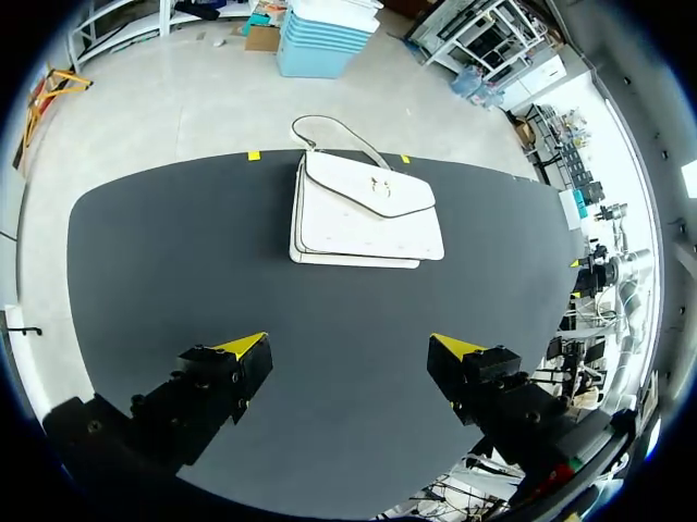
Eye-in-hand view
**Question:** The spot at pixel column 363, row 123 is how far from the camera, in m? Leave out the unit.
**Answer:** 1.429

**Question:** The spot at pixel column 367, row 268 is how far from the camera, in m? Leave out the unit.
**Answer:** 0.326

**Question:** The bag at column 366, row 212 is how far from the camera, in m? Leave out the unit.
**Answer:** 0.263

